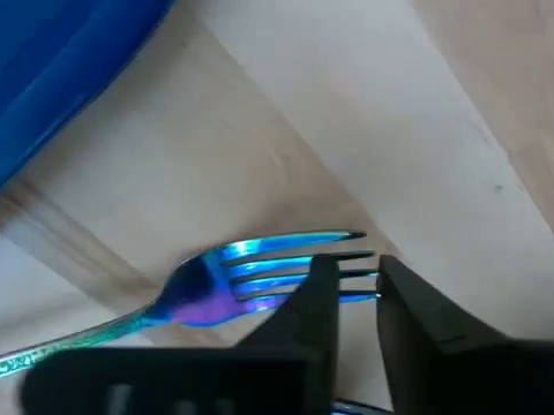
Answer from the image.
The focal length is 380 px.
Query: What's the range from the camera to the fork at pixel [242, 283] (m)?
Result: 0.121 metres
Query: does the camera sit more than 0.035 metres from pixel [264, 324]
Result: yes
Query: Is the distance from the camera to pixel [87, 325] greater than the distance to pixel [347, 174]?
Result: yes
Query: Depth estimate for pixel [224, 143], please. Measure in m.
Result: 0.108 metres
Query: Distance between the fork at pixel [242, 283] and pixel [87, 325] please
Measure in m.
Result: 0.057 metres
